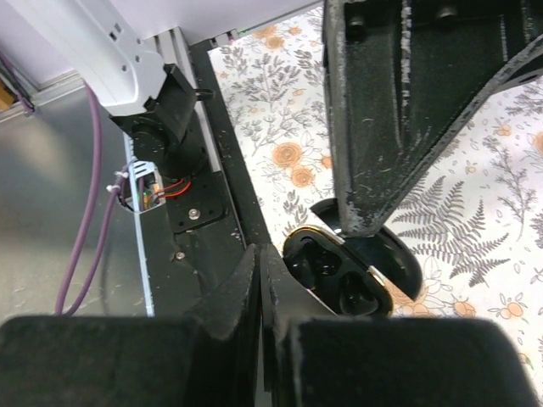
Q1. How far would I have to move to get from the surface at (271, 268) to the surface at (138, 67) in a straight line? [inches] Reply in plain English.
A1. About 11.6 inches.

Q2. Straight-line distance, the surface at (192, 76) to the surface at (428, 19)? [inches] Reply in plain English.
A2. Just about 20.7 inches.

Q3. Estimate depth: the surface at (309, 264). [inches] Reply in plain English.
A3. Close to 6.0 inches.

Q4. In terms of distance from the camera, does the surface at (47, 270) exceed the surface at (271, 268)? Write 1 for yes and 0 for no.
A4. 1

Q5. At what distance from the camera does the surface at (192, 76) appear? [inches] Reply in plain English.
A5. 23.3 inches, roughly.

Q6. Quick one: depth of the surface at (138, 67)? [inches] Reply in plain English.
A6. Depth: 13.2 inches.

